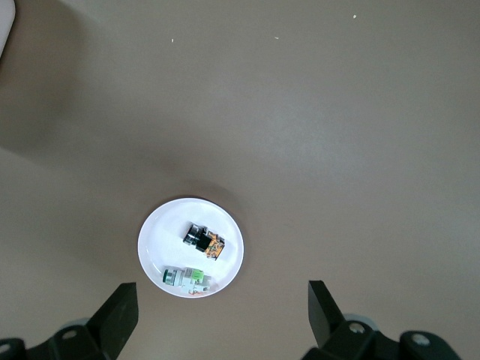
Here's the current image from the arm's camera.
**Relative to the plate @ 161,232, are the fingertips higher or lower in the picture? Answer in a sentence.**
In the picture, the fingertips appear lower than the plate @ 161,232.

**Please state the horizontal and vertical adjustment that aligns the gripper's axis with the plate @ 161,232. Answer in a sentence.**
To center the plate @ 161,232 on the tool axis, the gripper moves 12.6 cm to the left and 7.0 cm down.

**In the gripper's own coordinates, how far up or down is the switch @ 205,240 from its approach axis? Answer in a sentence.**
The up/down offset of the switch @ 205,240 from the tool axis, in the tool frame, is 7.6 cm down.

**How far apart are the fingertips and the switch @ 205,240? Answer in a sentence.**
The Euclidean distance from the gripper fingertips to the switch @ 205,240 is 32.8 cm.

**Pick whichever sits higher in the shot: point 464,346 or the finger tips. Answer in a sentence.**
In the shot, the finger tips appear higher than point 464,346.

